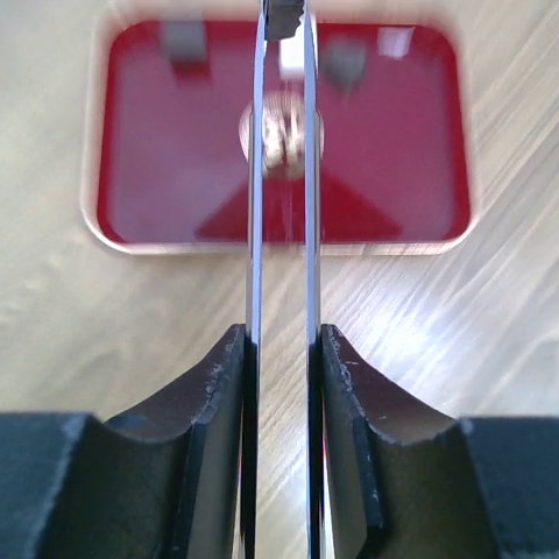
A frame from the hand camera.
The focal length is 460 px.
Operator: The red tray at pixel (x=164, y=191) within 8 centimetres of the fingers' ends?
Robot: No
